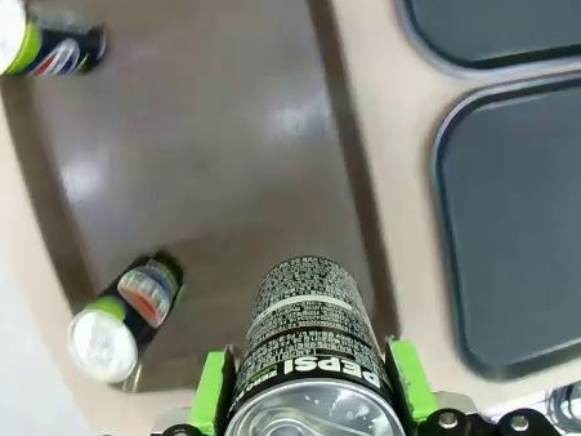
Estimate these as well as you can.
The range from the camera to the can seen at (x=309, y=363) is 0.116 meters.
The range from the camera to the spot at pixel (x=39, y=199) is 0.370 meters.
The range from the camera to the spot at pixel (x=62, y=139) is 0.370 meters.
